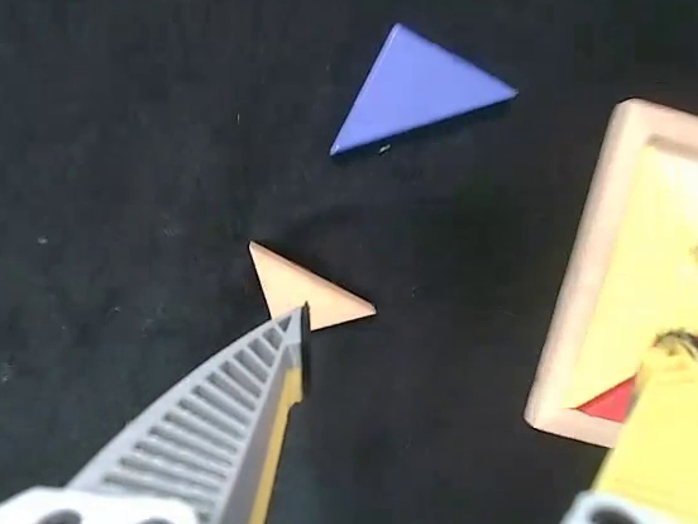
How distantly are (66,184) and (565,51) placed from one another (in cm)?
17.5

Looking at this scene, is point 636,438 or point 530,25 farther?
point 530,25

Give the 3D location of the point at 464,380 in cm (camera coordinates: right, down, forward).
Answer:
(4.1, 4.2, 20.8)

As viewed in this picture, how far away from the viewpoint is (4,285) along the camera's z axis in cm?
19.6

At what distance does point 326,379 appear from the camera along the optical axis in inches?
8.11

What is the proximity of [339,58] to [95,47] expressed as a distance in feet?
0.267

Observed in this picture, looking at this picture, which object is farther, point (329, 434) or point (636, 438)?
point (329, 434)

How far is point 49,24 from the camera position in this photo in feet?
0.613

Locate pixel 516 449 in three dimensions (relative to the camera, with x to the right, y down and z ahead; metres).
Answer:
(0.060, 0.068, 0.213)

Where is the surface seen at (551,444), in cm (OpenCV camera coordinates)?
(7.3, 6.6, 21.3)

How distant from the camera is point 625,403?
206 millimetres

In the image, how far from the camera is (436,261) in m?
0.201

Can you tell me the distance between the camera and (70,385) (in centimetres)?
20.0

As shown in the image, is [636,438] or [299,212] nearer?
[636,438]

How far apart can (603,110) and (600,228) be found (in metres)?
0.040

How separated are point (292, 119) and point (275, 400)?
4.52 inches

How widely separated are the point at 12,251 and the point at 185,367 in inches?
2.78

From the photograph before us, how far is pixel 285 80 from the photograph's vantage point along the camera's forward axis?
192mm

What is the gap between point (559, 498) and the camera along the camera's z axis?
0.712 feet

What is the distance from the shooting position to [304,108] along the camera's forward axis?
0.635 feet

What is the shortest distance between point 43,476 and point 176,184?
0.373ft
